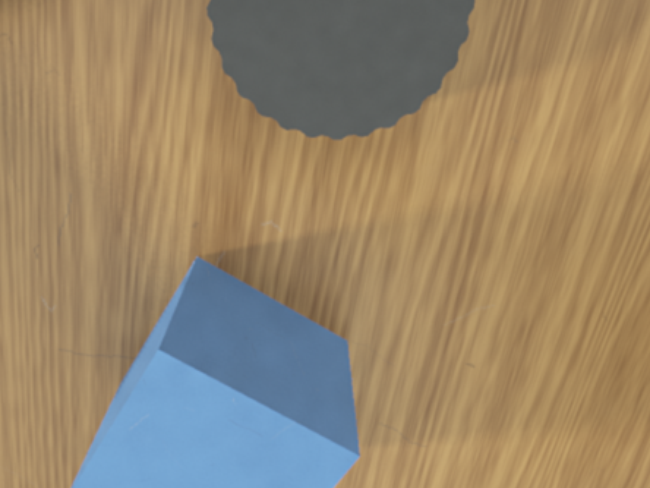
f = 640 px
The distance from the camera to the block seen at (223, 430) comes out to 5.1 inches.
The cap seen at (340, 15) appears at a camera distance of 5.0 inches.
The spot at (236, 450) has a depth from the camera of 5.2 inches.
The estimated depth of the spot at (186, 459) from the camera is 5.2 inches.
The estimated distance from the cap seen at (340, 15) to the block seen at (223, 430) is 3.4 inches.
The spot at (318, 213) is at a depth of 6.4 inches.
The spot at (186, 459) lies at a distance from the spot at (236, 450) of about 0.4 inches.
